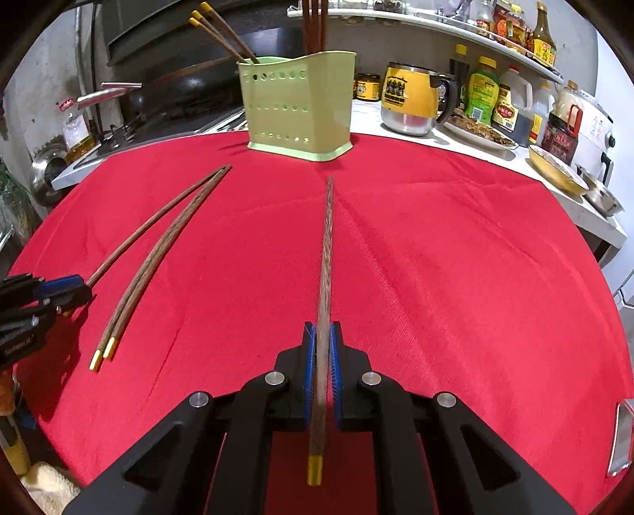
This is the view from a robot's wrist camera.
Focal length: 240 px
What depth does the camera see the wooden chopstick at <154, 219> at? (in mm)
204 mm.
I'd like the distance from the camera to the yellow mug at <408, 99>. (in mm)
304 mm.
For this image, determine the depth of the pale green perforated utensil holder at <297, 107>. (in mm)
229 mm.
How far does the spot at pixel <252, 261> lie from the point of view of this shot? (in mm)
168 mm.
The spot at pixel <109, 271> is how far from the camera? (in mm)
163 mm.
